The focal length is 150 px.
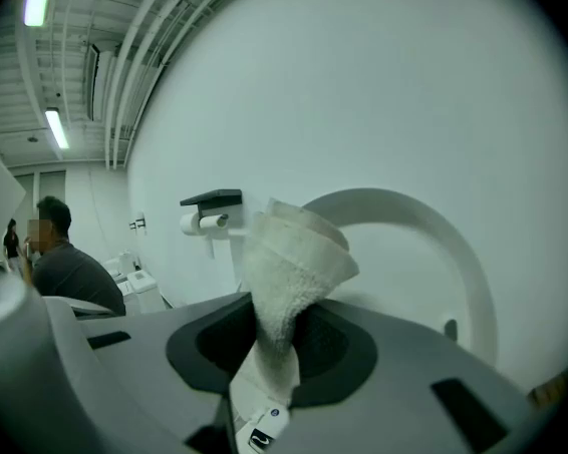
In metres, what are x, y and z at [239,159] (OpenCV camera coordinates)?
(-0.146, -0.223, 0.461)

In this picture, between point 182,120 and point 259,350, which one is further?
point 182,120

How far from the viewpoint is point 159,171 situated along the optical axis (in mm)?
872

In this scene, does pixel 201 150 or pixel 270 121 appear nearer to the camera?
pixel 270 121

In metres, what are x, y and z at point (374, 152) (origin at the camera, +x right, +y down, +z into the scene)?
(0.190, -0.152, 0.271)

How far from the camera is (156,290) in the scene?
0.588 meters

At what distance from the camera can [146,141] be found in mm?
1049

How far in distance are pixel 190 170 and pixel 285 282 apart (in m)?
0.780

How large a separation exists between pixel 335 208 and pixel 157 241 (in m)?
1.458

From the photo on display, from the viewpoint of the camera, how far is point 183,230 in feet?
1.680

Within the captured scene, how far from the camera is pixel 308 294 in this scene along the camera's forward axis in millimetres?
78

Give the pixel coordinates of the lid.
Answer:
[438,243]

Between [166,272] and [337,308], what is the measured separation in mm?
1461

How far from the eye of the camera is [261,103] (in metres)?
0.386

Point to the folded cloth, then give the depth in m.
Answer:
(287, 269), 0.080 m

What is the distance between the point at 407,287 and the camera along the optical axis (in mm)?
163

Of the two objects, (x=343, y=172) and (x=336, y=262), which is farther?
(x=343, y=172)

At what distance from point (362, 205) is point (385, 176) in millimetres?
150

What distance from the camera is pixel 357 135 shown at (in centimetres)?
28.1
